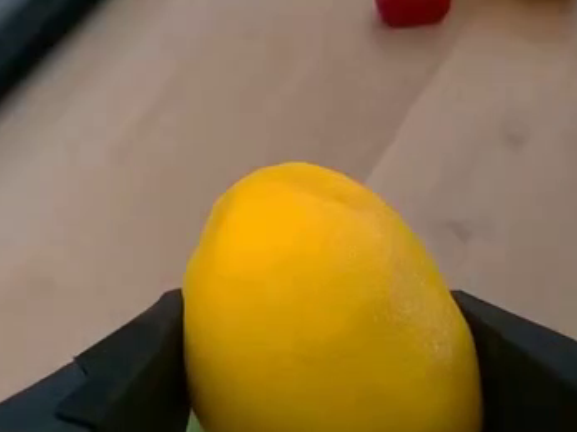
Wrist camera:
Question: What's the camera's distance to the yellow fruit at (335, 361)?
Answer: Depth: 7.7 cm.

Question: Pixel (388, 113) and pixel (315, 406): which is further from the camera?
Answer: Farther: pixel (388, 113)

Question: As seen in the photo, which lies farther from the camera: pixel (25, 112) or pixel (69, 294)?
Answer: pixel (25, 112)

